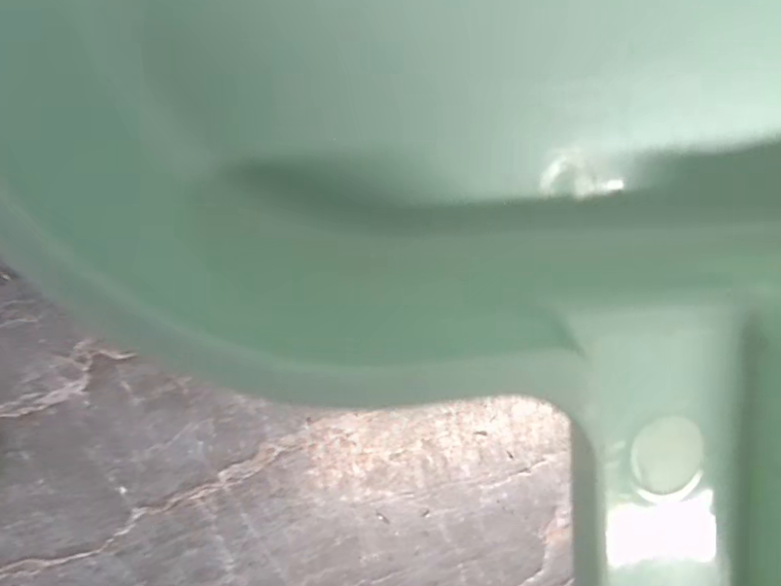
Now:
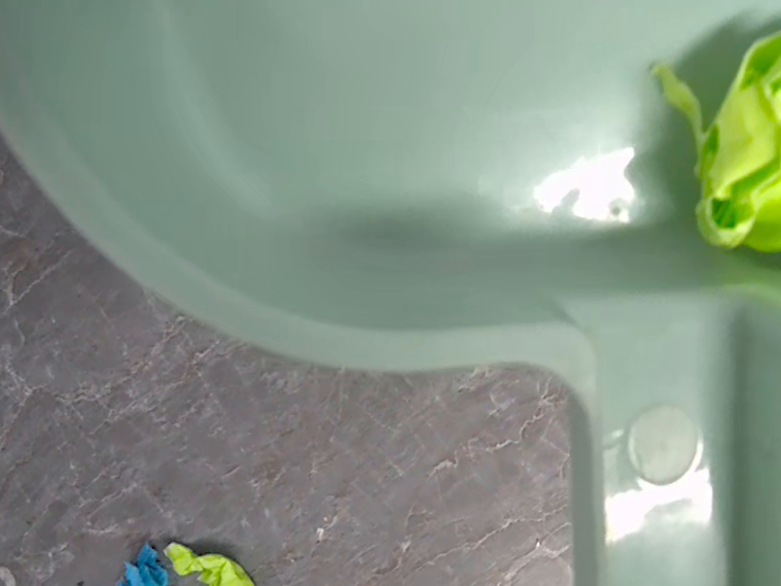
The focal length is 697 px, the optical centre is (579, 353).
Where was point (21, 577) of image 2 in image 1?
out of view
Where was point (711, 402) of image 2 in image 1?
moved
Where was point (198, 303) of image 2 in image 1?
moved
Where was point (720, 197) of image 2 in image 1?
moved
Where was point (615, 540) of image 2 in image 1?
moved
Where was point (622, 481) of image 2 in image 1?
moved
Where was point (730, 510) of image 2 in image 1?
moved
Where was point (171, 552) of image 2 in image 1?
out of view
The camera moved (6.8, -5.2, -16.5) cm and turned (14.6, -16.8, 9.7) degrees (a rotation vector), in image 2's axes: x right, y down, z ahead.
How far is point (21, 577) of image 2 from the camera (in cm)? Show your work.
In image 1: out of view, so can't triangulate
Depth ~ 35.7 cm
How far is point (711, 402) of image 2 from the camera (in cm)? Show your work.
In image 1: it moved, so can't triangulate
Depth ~ 8.8 cm
